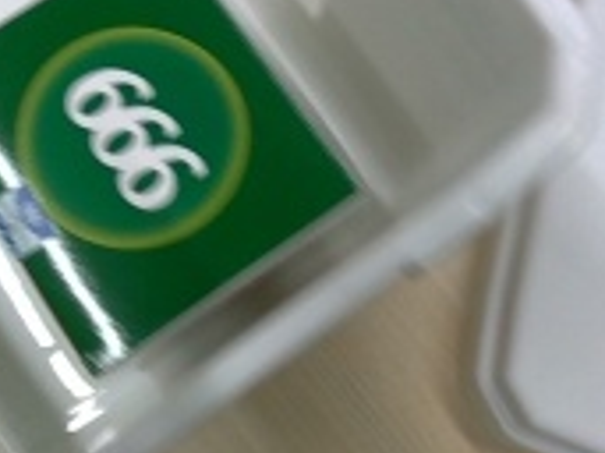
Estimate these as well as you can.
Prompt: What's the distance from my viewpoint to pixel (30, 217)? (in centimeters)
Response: Roughly 24.1 centimeters from the viewpoint.

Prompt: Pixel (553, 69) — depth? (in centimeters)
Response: About 14.8 centimeters.

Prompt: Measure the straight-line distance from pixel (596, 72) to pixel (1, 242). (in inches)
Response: Close to 7.9 inches.

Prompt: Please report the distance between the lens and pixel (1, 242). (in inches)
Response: About 9.6 inches.

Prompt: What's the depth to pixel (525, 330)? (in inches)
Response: 9.2 inches from the camera.

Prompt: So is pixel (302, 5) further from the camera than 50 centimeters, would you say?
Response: No

